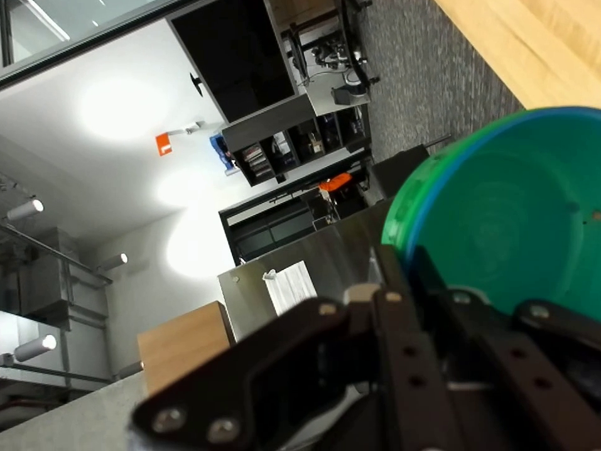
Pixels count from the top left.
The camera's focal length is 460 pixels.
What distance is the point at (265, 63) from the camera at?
390.0 cm

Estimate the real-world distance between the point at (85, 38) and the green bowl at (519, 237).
378.0 cm

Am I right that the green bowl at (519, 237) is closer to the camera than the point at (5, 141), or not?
yes

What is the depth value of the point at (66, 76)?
379.5 cm

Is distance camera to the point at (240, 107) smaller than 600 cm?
yes

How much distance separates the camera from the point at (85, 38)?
334.5 cm

